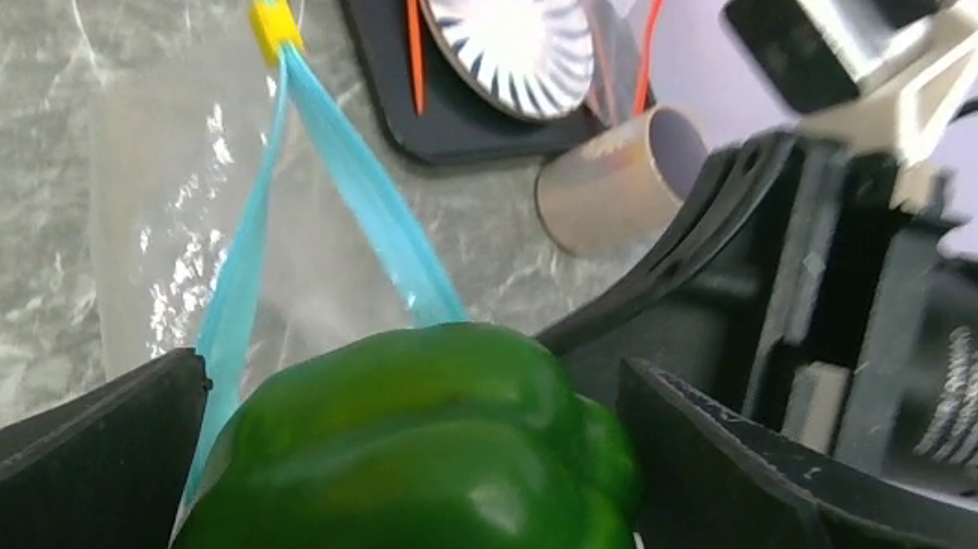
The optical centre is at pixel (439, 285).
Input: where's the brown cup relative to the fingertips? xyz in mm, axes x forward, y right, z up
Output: (382, 137, 96)
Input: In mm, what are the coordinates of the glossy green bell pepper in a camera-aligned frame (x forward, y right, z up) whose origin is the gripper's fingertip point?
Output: (-58, 1, -13)
